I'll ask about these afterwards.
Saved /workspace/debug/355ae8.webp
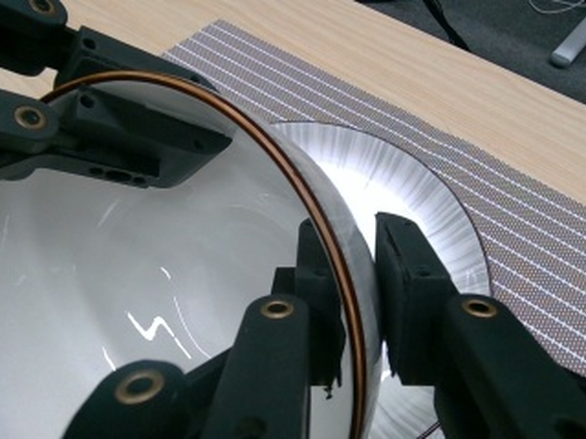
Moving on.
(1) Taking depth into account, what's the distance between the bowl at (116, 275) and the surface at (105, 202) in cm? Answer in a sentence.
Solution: The estimated distance from the surface at (105, 202) to the bowl at (116, 275) is 3.0 cm.
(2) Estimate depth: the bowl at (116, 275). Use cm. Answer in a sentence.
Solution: From the viewpoint of this photo, the bowl at (116, 275) is 14.4 cm away.
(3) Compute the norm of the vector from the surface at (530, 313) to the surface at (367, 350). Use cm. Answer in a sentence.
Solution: The surface at (367, 350) lies at a distance from the surface at (530, 313) of about 18.3 cm.
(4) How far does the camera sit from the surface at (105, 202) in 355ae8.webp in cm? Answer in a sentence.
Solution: In camera coordinates, the surface at (105, 202) in 355ae8.webp has a depth of 12.8 cm.
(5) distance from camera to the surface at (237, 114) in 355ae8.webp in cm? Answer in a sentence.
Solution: The distance between the lens and the surface at (237, 114) in 355ae8.webp is 8.1 cm.
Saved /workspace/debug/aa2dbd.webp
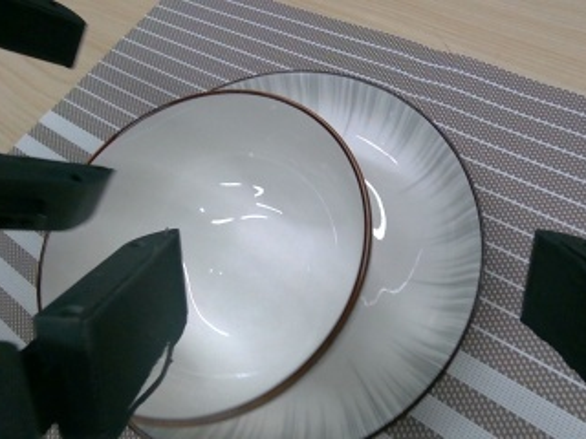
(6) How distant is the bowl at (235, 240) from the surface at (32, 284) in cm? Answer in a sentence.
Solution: Taking depth into account, the surface at (32, 284) and the bowl at (235, 240) are 12.2 cm apart.
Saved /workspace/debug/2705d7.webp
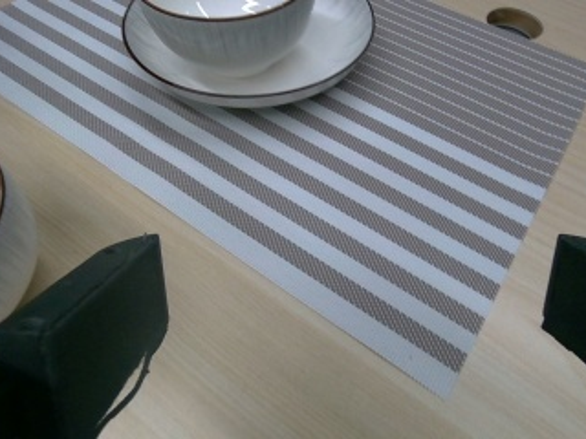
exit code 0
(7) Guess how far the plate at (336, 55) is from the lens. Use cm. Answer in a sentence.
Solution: Along the camera's viewing axis, the plate at (336, 55) is 30.2 cm out.
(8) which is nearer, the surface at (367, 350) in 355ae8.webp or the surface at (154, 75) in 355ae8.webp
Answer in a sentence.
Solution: Out of the surface at (367, 350) in 355ae8.webp and the surface at (154, 75) in 355ae8.webp, closest to the camera is the surface at (367, 350) in 355ae8.webp.
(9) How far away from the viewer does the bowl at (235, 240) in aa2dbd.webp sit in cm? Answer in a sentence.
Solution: Looking through the camera, the bowl at (235, 240) in aa2dbd.webp is about 20.5 cm away.
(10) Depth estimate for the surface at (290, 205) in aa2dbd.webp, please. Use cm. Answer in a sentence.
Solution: Looking through the camera, the surface at (290, 205) in aa2dbd.webp is about 20.5 cm away.
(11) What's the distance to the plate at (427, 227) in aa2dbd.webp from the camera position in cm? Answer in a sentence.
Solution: The z-distance from the camera to the plate at (427, 227) in aa2dbd.webp is 17.9 cm.
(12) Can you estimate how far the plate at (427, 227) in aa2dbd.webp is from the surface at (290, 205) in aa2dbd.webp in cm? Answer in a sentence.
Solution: Going straight from the surface at (290, 205) in aa2dbd.webp to the plate at (427, 227) in aa2dbd.webp covers 6.9 cm.
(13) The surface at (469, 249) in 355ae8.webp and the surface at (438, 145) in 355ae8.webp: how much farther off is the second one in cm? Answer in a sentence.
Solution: The surface at (438, 145) in 355ae8.webp is more remote from the camera than the surface at (469, 249) in 355ae8.webp by 7.6 cm.
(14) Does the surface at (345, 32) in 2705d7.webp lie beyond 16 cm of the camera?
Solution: Yes
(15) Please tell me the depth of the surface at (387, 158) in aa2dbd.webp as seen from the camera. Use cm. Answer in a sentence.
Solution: Relative to the camera, the surface at (387, 158) in aa2dbd.webp sits at a depth of 19.9 cm.
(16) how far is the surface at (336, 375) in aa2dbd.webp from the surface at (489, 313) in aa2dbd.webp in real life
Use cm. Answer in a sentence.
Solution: The estimated distance from the surface at (336, 375) in aa2dbd.webp to the surface at (489, 313) in aa2dbd.webp is 7.3 cm.
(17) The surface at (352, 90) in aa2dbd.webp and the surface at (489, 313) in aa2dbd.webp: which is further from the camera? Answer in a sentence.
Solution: Between the surface at (352, 90) in aa2dbd.webp and the surface at (489, 313) in aa2dbd.webp, the greater distance from the camera belongs to the surface at (352, 90) in aa2dbd.webp.
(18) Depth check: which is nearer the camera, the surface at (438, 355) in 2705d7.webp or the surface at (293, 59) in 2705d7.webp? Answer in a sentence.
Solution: Between the surface at (438, 355) in 2705d7.webp and the surface at (293, 59) in 2705d7.webp, the one more in the foreground is the surface at (438, 355) in 2705d7.webp.
